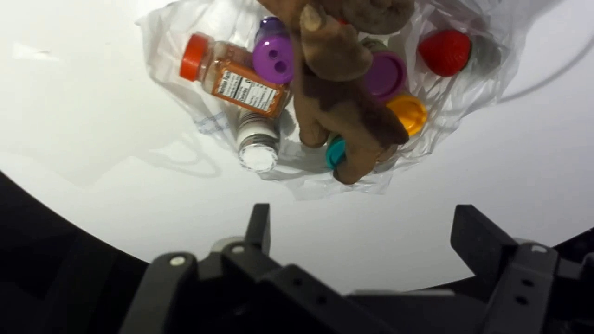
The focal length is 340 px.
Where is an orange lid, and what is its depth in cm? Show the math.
Position in the image: (411, 113)
Endpoints: (397, 95), (422, 128)
Size in the image = √((422 - 397)² + (128 - 95)²) = 41 px
Actual size ≈ 4.5 cm
Depth = focal length · actual size / size in the image = 340 · 4.5 / 41 = 37.3 cm
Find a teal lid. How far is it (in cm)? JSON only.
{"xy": [336, 152], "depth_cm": 37.2}
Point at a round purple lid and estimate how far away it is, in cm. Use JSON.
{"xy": [386, 76], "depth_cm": 32.4}
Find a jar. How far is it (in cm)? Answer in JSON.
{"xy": [246, 90], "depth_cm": 32.6}
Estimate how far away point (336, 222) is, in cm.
57.4
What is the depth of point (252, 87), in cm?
32.5
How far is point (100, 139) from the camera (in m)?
0.428
